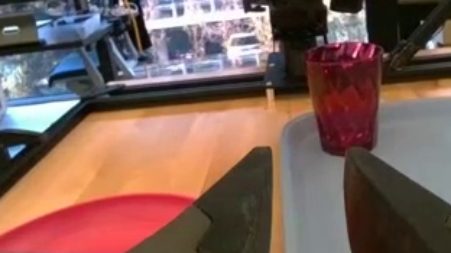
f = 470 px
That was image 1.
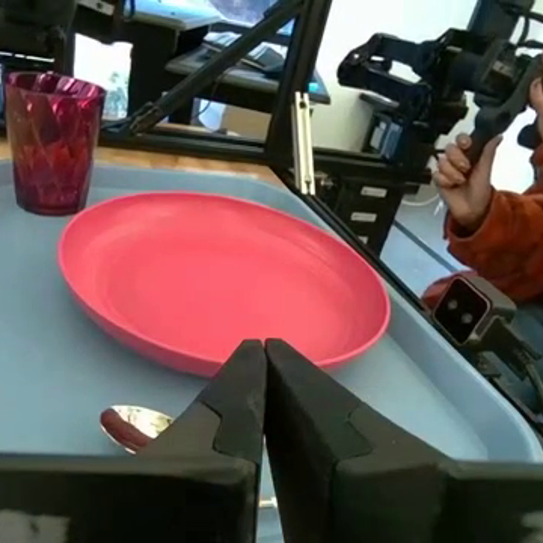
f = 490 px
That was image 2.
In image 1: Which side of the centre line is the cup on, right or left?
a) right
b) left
a

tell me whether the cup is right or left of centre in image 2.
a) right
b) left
b

